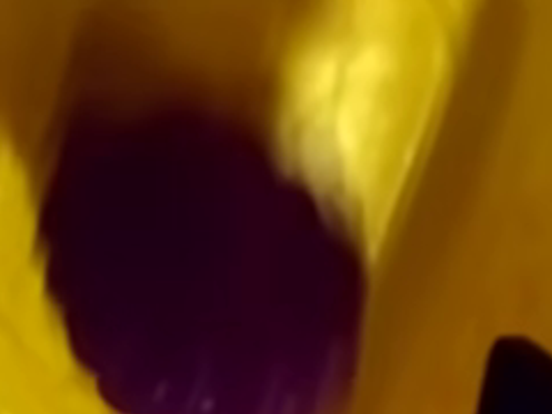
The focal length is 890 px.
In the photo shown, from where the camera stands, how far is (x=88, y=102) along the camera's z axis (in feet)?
0.710

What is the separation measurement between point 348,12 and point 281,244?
2.47 inches

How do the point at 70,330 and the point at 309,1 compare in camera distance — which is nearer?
the point at 309,1

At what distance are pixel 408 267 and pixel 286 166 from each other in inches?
1.82

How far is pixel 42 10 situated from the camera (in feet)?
0.663

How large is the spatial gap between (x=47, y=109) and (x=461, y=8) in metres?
0.107

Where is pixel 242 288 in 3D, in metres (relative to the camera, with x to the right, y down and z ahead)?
(-0.009, 0.022, 0.236)

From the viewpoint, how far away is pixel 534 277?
0.214 m

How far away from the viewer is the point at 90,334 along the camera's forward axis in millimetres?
240

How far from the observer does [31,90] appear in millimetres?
211

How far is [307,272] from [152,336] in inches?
1.77

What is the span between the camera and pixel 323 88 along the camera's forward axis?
22.3 cm

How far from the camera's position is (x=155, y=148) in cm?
22.2

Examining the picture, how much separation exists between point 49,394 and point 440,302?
0.375ft

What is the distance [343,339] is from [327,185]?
47 mm

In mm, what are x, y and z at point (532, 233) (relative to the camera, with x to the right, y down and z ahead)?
(64, 7, 216)

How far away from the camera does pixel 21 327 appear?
0.238 metres

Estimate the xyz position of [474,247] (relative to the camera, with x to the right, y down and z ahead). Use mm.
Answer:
(53, 11, 233)

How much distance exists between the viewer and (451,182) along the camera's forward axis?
0.234 meters
